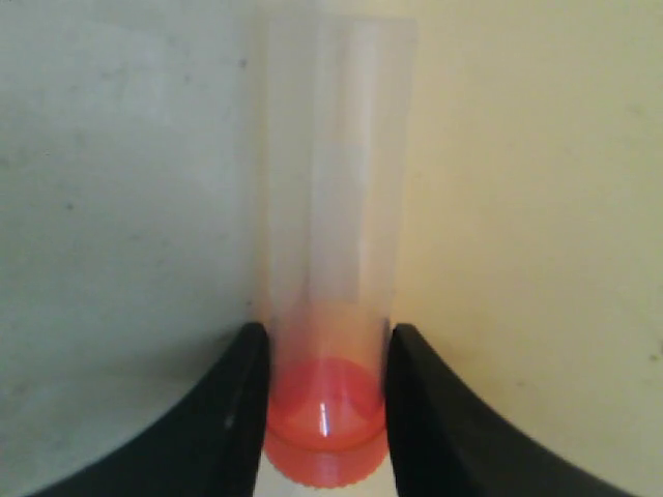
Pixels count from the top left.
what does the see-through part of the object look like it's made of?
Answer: it looks like clear plastic, or maybe glass.
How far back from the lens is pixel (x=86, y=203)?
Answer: 0.087 m or so.
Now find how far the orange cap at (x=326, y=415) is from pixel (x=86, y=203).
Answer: roughly 0.060 m
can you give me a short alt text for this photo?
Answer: a blurry close-up of a clear tube with a reddish end between two dark gripper fingers, over a pale speckled surface.
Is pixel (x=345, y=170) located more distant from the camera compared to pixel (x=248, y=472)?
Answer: yes
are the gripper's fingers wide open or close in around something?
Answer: close in around something
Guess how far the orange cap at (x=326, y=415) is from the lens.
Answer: It's 0.103 m away.
